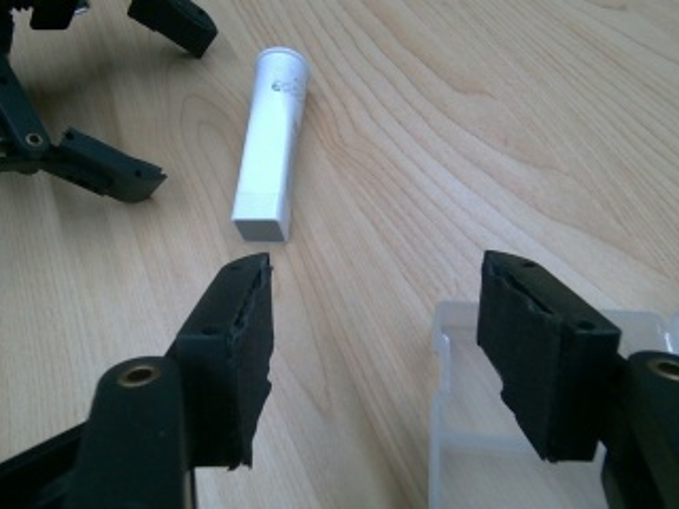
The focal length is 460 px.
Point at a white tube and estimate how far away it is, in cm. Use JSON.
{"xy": [259, 217], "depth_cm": 16.8}
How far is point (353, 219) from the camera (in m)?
0.19
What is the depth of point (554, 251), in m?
0.18
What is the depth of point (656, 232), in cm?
17.7
